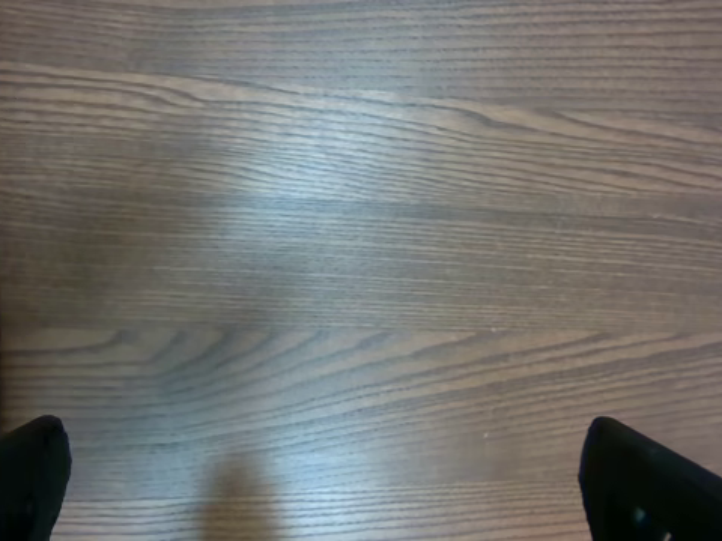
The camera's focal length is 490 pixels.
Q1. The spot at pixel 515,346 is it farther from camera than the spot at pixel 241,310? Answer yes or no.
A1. yes

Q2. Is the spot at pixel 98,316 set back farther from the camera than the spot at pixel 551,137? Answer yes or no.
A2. no

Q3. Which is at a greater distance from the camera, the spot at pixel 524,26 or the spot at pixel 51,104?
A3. the spot at pixel 524,26

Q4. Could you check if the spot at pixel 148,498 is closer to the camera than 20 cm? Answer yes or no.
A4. no

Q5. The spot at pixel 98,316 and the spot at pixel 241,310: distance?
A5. 9.2 cm

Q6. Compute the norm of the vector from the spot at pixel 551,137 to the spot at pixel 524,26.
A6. 7.9 cm

